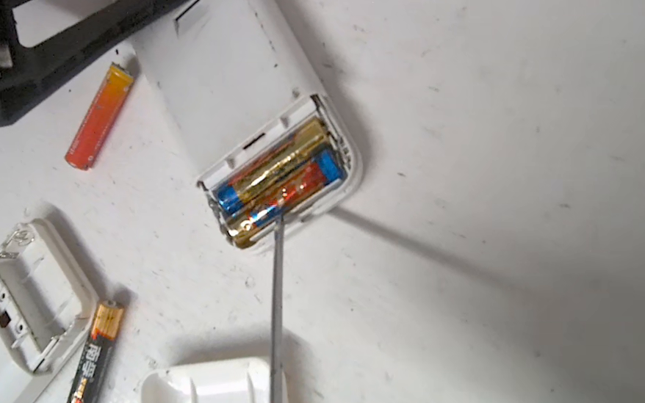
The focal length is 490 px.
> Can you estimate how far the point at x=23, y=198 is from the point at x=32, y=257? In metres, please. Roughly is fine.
0.03 m
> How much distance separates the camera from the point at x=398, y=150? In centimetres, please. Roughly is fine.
16 cm
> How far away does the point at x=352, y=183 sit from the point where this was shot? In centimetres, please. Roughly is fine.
16 cm
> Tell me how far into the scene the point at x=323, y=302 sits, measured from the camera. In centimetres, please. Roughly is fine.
16 cm
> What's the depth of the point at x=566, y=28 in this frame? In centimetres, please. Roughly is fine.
15 cm
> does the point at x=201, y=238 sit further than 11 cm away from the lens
yes
